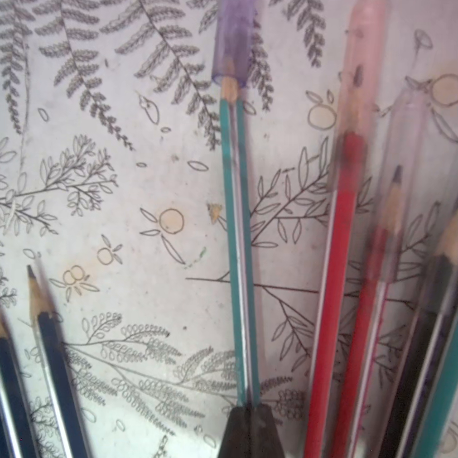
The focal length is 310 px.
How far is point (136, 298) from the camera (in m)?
0.107
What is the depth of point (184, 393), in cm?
10.8
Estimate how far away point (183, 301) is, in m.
0.104
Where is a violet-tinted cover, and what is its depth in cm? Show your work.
Position in the image: (231, 59)
Opposite edges: (216, 32), (250, 36)
Size in the image = sqrt((250 - 216)^2 + (36 - 32)^2) = 34 px
True size: about 1.0 cm
Depth = focal length * true size / size in the image = 310 * 1.0 / 34 = 9.1 cm
